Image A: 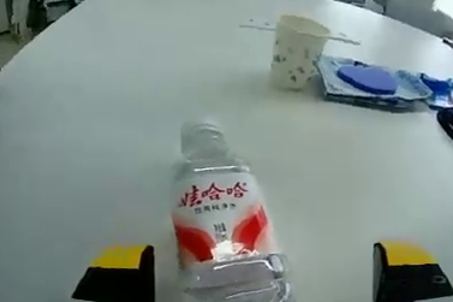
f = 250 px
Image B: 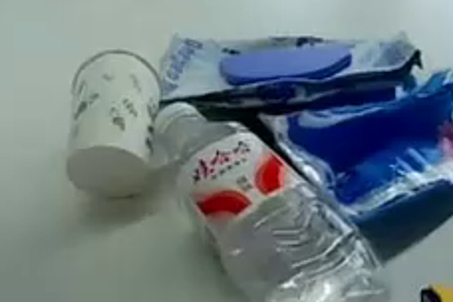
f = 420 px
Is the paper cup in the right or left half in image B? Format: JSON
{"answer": "left"}

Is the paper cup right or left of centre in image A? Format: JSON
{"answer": "right"}

